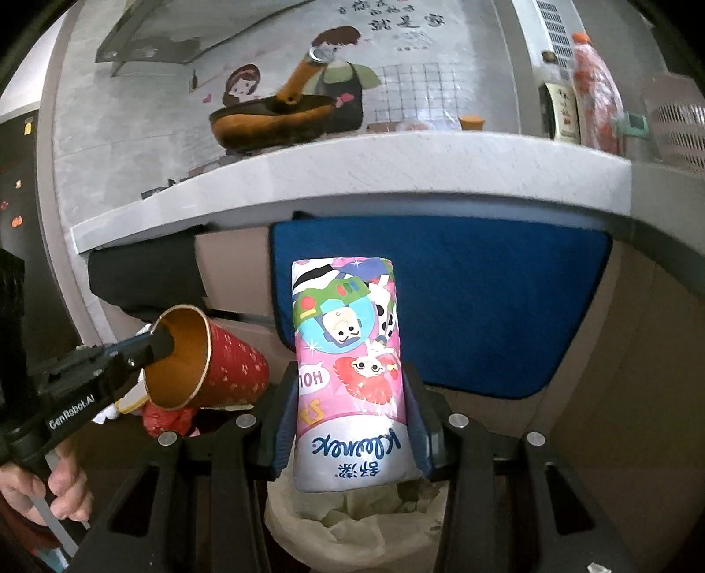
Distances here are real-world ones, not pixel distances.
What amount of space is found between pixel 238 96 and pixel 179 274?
0.822m

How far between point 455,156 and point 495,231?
3.12 inches

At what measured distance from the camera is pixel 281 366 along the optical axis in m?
0.411

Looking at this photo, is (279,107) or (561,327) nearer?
(561,327)

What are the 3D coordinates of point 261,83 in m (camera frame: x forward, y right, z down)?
(0.700, -0.322, -0.773)

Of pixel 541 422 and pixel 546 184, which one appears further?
pixel 541 422

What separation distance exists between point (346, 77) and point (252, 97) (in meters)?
0.365

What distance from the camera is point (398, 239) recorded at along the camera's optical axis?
0.834 feet

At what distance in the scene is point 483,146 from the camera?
172mm

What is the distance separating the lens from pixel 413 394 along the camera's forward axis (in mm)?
90

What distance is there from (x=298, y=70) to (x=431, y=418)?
0.426 m

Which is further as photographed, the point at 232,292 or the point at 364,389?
the point at 232,292

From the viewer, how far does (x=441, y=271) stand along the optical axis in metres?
0.252

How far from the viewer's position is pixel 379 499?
25.6 centimetres

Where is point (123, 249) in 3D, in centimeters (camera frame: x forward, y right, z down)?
(44.2, -51.3, -11.3)

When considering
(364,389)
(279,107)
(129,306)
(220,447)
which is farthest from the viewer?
(129,306)

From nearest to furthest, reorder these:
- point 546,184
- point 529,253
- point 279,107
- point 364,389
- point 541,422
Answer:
point 364,389 → point 546,184 → point 529,253 → point 541,422 → point 279,107

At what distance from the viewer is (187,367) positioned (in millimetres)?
164

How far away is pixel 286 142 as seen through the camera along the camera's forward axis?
47.5 cm

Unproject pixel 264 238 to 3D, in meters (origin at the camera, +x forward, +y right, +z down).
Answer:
(0.313, -0.105, -0.074)

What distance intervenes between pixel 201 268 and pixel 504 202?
0.412 metres

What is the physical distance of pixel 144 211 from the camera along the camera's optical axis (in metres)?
0.336

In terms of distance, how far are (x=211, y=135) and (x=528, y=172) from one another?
1144 millimetres
